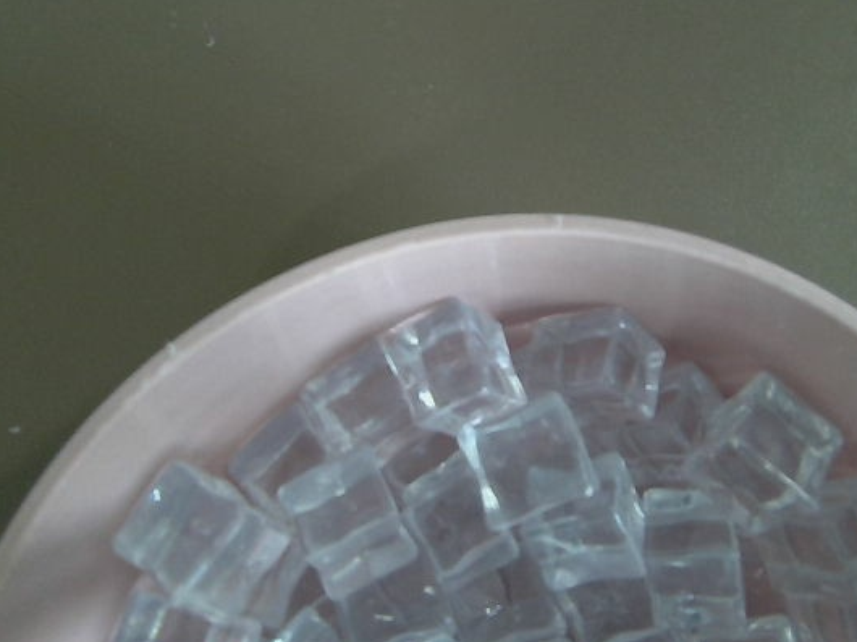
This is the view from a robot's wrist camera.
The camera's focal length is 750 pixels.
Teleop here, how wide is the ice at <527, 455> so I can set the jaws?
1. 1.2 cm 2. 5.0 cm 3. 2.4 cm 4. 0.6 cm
3
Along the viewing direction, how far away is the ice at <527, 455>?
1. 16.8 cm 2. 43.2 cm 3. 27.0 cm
1
